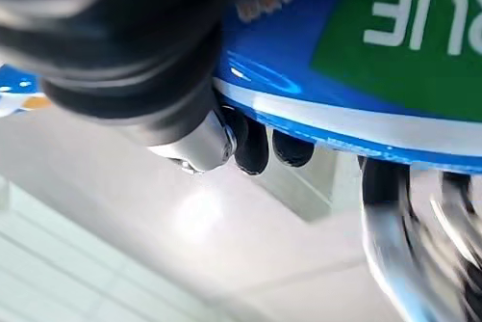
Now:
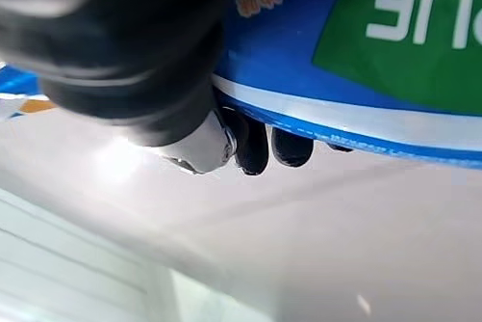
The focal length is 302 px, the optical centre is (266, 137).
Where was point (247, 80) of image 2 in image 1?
moved
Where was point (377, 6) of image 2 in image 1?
moved
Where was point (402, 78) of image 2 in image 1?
moved
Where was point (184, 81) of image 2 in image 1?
on the gripper
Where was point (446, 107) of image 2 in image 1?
on the gripper
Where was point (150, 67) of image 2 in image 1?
on the gripper
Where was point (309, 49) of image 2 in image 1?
on the gripper
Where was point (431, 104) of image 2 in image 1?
on the gripper
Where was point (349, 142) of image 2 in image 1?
on the gripper
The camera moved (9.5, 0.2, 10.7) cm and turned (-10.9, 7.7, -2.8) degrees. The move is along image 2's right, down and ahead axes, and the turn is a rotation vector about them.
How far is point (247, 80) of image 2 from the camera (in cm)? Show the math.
Same point in image 1: it moved, so can't triangulate
Depth ≈ 8.8 cm
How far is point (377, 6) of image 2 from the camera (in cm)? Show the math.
Same point in image 1: it moved, so can't triangulate
Depth ≈ 7.6 cm
